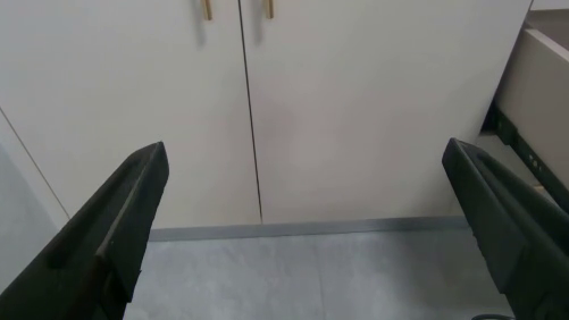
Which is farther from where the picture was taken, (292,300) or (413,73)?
(292,300)

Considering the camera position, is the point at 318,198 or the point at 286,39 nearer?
the point at 286,39

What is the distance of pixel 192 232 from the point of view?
87.0 centimetres

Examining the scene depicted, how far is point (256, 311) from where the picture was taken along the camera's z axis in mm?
758

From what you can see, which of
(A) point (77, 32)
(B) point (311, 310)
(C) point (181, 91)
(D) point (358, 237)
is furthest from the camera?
(D) point (358, 237)

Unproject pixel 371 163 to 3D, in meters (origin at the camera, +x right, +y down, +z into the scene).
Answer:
(0.170, 0.008, 0.708)

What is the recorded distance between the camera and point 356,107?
2.042 feet

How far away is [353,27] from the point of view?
0.532 meters

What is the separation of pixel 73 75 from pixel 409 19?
0.503 meters

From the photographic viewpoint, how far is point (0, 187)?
61.6 centimetres

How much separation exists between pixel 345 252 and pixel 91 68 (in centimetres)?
63.3

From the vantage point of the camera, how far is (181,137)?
2.107 feet

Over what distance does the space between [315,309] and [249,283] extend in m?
0.153

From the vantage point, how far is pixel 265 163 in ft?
2.273

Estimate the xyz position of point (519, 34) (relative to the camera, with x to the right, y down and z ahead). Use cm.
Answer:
(36.9, -19.6, 57.7)

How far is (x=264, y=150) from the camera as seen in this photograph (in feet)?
2.205

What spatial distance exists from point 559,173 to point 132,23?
0.628 metres

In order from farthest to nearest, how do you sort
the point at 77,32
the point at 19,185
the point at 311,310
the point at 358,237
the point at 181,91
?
the point at 358,237 > the point at 311,310 > the point at 19,185 > the point at 181,91 > the point at 77,32

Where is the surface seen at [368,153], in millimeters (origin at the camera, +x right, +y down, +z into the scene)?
(159, -12, 690)

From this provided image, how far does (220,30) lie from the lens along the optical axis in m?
0.524

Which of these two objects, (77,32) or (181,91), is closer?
(77,32)

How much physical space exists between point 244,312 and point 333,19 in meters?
0.585

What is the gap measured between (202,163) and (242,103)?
15.1cm
